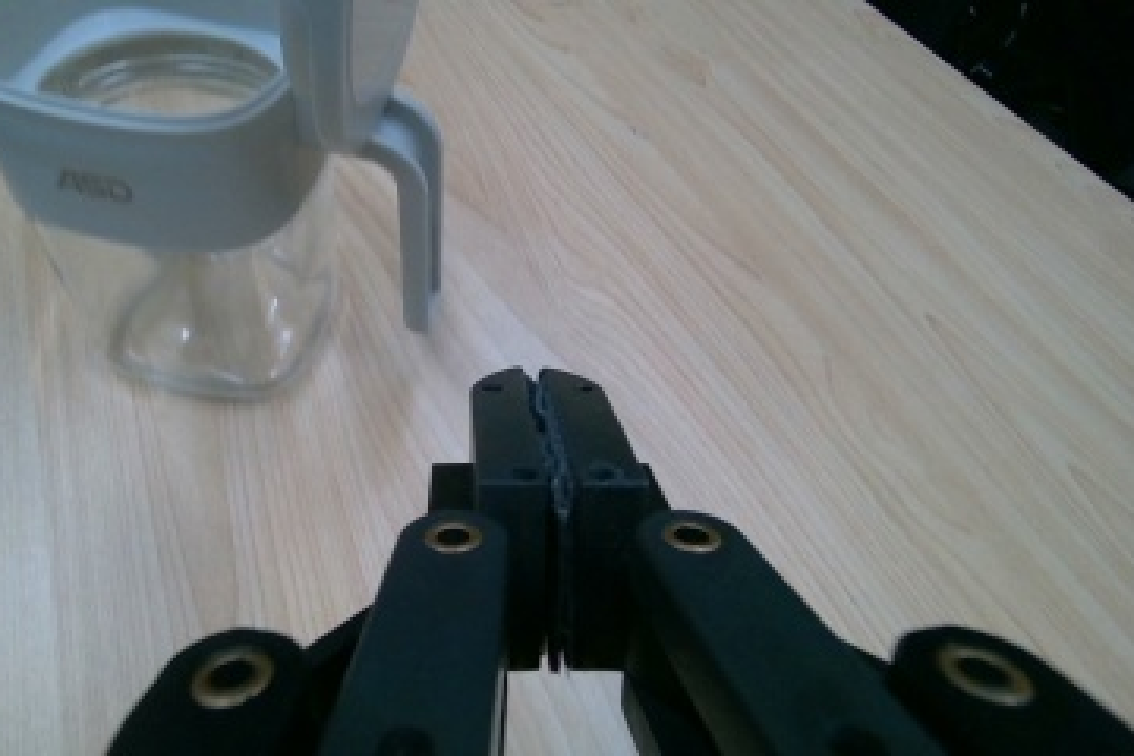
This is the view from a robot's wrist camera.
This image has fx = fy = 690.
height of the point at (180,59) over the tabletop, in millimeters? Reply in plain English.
Its height is 79 mm.
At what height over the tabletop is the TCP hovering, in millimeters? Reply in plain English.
I'd estimate 102 mm.
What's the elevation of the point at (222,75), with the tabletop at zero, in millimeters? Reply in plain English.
It's 77 mm up.
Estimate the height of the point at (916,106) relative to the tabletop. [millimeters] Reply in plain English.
Its height is 0 mm.
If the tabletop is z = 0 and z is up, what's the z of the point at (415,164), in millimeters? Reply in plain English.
Its height is 82 mm.
